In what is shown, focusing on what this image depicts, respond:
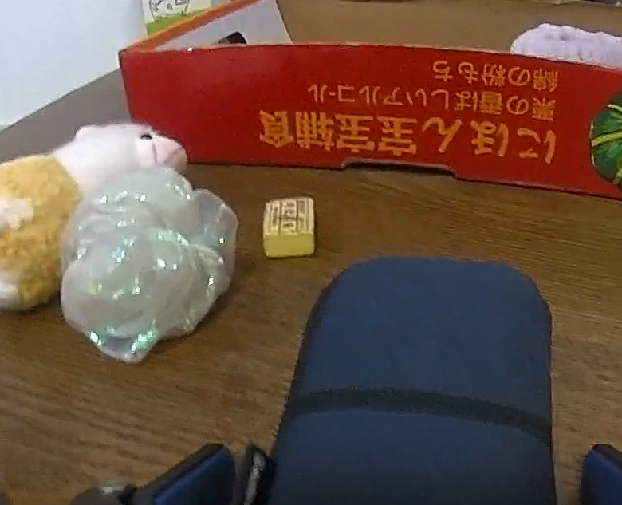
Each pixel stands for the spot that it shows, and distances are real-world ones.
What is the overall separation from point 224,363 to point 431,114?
0.519 feet

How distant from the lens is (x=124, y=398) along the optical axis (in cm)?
19.0

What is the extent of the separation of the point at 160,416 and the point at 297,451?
7.6 cm

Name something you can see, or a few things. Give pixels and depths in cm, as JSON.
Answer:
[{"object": "navy case", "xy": [419, 418], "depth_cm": 12.1}, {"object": "red cardboard box", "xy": [423, 131], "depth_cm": 28.8}, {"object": "small yellow block", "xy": [291, 228], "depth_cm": 24.8}]

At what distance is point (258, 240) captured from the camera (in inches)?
10.47

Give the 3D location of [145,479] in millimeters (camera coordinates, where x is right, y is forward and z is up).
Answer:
(-50, 161, -64)

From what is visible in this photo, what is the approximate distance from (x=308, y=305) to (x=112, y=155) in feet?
0.368

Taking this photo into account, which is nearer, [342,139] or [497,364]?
[497,364]

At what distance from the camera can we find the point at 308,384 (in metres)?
0.146

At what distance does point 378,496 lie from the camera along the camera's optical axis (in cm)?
10.7

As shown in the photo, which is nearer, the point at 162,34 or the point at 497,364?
the point at 497,364

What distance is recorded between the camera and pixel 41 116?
0.504 metres

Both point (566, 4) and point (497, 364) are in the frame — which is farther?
point (566, 4)

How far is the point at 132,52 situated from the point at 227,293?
0.168m

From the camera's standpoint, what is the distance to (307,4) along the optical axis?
49.1 cm

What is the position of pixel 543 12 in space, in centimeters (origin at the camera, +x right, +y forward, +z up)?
(17.8, 42.5, 19.9)

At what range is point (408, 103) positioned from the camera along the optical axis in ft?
0.922

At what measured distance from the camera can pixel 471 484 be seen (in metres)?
0.106
